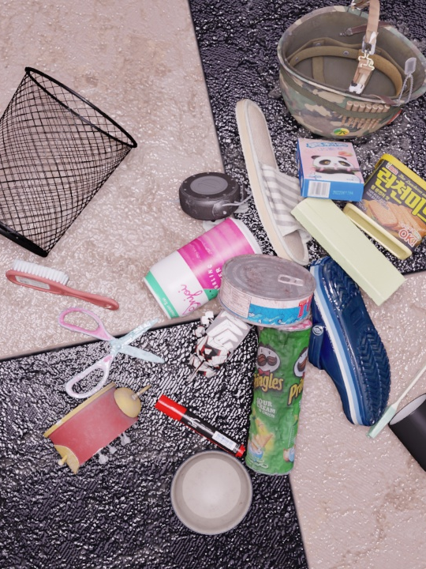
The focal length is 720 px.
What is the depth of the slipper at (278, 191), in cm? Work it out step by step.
Opposite edges: (254, 101), (293, 261)
Physical span parallel to the image plane ≈ 24.6 cm
Span in the image = √((293 − 254)² + (261 − 101)²) = 165 px
Depth = focal length × physical span / span in the image = 720 × 24.6 / 165 = 107.3 cm
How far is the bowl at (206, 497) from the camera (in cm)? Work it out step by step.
Opposite edges: (213, 449), (213, 534)
Physical span parallel to the image plane ≈ 12.1 cm
Span in the image = 534 − 449 = 85 px
Depth = focal length × physical span / span in the image = 720 × 12.1 / 85 = 102.5 cm
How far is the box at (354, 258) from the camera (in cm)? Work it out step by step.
Opposite edges: (303, 198), (393, 293)
Physical span parallel to the image plane ≈ 19.2 cm
Span in the image = √((393 − 303)² + (293 − 198)²) = 131 px
Depth = focal length × physical span / span in the image = 720 × 19.2 / 131 = 105.5 cm
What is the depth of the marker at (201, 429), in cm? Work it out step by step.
Opposite edges: (157, 400), (244, 453)
Physical span parallel to the image plane ≈ 14.9 cm
Span in the image = √((244 − 157)² + (453 − 400)²) = 102 px
Depth = focal length × physical span / span in the image = 720 × 14.9 / 102 = 105.2 cm
